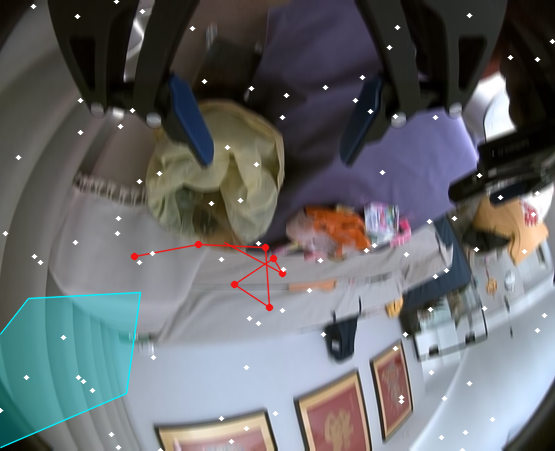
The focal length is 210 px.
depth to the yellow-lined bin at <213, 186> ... 28.3 centimeters
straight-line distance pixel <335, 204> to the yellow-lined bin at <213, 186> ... 23.7 centimeters
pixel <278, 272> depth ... 87.3 centimeters
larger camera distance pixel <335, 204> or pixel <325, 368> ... pixel <325, 368>
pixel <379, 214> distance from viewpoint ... 43.7 centimeters
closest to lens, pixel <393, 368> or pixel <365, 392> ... pixel <365, 392>
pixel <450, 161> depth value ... 32.2 centimeters
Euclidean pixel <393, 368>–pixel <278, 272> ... 201.6 centimeters
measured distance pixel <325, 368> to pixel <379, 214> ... 146.7 centimeters
